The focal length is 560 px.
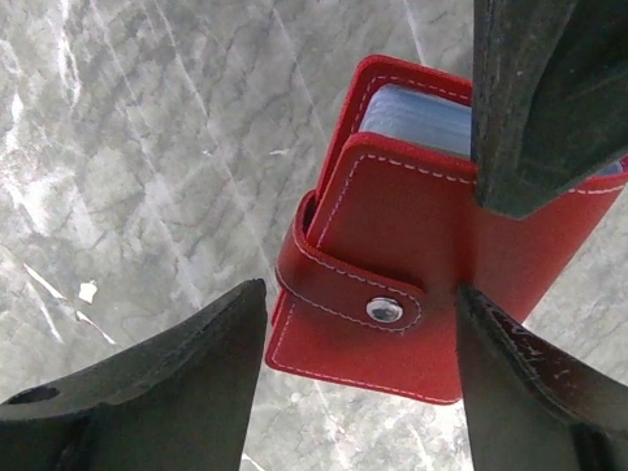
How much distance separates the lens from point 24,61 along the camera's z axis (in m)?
0.191

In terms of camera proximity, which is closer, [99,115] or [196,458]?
[196,458]

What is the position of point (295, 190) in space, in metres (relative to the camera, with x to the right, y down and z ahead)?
(-0.006, -0.015, 0.194)

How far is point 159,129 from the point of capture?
19.3 cm

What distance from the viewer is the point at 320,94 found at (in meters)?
0.185

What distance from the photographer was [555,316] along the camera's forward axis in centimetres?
19.8

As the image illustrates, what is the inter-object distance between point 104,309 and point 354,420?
0.101 metres

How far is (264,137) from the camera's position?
0.624 feet

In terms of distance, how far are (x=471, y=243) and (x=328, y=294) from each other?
0.040m

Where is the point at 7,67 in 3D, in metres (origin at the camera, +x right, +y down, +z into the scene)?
(-0.098, -0.054, 0.192)

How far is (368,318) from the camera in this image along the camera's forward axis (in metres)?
0.153

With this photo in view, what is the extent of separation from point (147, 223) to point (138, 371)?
0.390 feet

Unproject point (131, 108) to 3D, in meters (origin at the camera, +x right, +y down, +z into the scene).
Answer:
(-0.059, -0.042, 0.192)

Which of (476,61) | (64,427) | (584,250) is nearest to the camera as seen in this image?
(64,427)

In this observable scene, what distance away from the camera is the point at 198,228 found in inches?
7.91

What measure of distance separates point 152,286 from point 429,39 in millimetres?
128

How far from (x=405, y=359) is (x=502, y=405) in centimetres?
8.0

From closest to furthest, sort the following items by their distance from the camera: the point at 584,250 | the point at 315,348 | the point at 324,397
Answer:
the point at 315,348, the point at 584,250, the point at 324,397

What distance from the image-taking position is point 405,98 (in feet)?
0.429

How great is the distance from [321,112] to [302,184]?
2.5 cm

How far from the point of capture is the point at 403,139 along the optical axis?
12.5cm

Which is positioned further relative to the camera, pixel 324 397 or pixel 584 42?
pixel 324 397

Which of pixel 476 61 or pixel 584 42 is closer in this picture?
pixel 584 42
